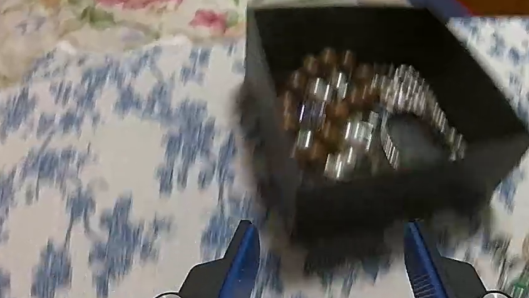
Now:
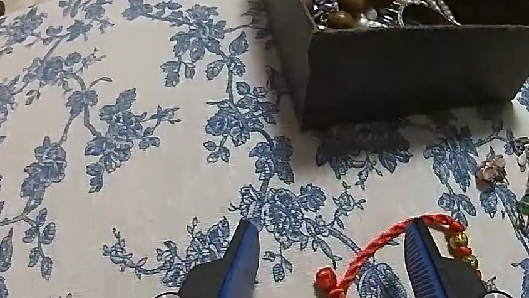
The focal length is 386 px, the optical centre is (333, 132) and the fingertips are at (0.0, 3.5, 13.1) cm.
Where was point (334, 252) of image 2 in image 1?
out of view
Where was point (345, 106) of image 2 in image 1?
[331, 219]
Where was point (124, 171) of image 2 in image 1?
[127, 284]
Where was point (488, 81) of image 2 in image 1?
[468, 183]
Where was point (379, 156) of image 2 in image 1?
[362, 263]
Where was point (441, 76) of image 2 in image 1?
[421, 191]
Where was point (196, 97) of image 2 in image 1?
[190, 208]
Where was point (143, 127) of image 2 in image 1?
[141, 239]
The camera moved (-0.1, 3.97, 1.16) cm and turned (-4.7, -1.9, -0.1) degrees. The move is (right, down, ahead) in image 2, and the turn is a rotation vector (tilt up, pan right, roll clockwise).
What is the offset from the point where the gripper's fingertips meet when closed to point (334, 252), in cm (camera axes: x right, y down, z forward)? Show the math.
Same point in image 1: out of view, so can't triangulate
Depth ≈ 14.1 cm
Right of the camera = (x - centre x) * depth / focal length = (334 - 333) * 14.1 / 386 = 0.0 cm
Down from the camera = (y - centre y) * depth / focal length = (252 - 132) * 14.1 / 386 = 4.4 cm
From the fingertips = (right, down, depth) - fingertips = (0.0, 4.4, 14.1) - (0.0, 3.5, 13.1) = (0.0, 0.9, 1.0) cm
Would closing now pinch that exact spot? maybe
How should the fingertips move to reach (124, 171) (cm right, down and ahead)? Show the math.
Same point in image 1: (127, 284)
Lens distortion: too large to triangulate
Depth ≈ 14.6 cm
Right of the camera ≈ -8.9 cm
Down from the camera ≈ 1.6 cm
From the fingertips = (right, down, depth) - fingertips = (-8.9, 1.6, 14.6) - (0.0, 3.5, 13.1) = (-8.9, -1.9, 1.5) cm
Would closing now pinch that exact spot? no
